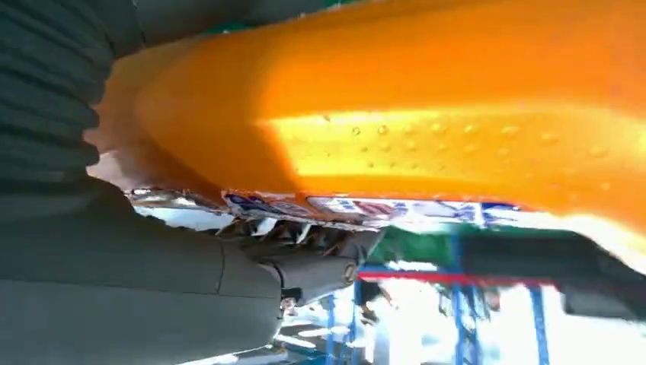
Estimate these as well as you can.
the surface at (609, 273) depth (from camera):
59 centimetres
